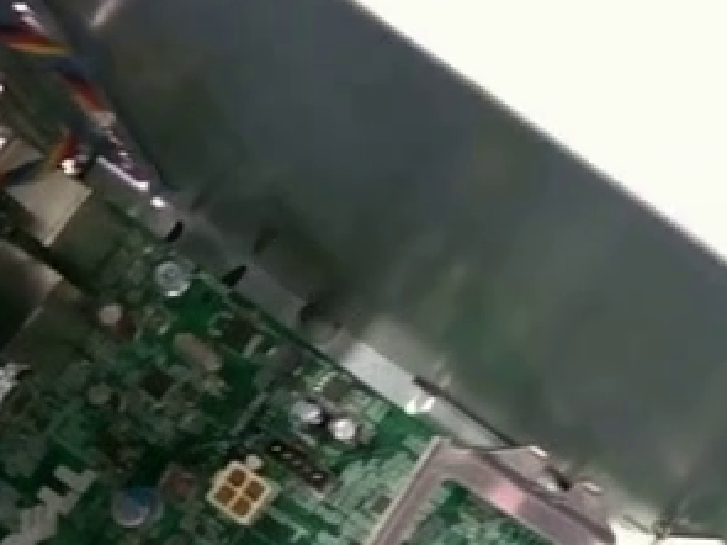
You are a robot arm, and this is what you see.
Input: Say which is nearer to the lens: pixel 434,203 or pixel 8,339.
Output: Pixel 434,203.
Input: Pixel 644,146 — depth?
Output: About 0.077 m.
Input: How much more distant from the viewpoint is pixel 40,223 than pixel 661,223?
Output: About 0.120 m.
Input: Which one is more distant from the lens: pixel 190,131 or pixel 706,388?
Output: Pixel 190,131.
